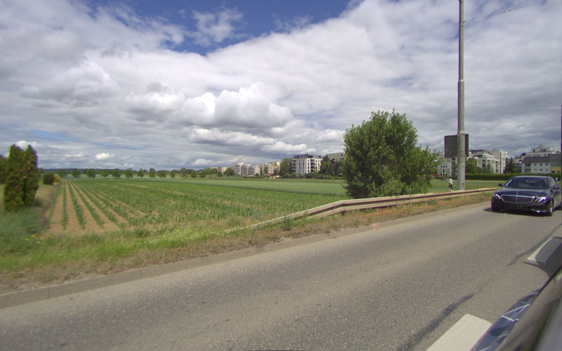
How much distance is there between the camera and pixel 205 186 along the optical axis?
56391 mm

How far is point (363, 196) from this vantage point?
1037 cm

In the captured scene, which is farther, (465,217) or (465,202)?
(465,202)

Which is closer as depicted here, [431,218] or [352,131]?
[431,218]

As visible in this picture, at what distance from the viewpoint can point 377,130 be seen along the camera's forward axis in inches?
394

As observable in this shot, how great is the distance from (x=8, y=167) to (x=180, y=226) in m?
11.8

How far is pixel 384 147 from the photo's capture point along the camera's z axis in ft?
32.9

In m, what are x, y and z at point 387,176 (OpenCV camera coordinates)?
(4.00, 0.17, 10.56)

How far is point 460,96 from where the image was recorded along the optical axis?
621 inches

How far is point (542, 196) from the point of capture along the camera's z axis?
10.7 metres

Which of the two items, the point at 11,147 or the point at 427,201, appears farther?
the point at 11,147

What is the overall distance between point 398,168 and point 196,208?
15.6m

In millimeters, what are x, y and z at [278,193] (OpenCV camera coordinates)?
(134, 2544, 36332)

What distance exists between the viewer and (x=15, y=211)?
16484 mm

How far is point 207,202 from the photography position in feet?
80.6

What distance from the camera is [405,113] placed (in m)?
10.3

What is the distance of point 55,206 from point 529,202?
3152cm

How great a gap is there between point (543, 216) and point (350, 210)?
7.42 metres

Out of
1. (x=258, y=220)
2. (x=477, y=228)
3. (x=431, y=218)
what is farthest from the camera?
(x=258, y=220)

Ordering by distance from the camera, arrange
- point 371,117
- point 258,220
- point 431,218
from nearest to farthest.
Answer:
1. point 431,218
2. point 371,117
3. point 258,220

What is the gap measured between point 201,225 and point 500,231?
10824 millimetres

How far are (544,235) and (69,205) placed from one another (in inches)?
1197

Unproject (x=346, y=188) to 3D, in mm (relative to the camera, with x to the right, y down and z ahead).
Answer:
(2650, 591, 11177)
